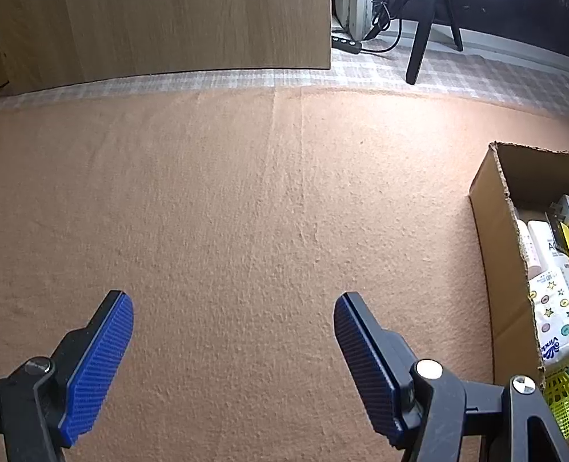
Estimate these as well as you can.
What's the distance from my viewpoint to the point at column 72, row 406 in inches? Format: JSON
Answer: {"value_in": 2.4}
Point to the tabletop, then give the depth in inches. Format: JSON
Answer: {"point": [230, 208], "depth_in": 12.3}
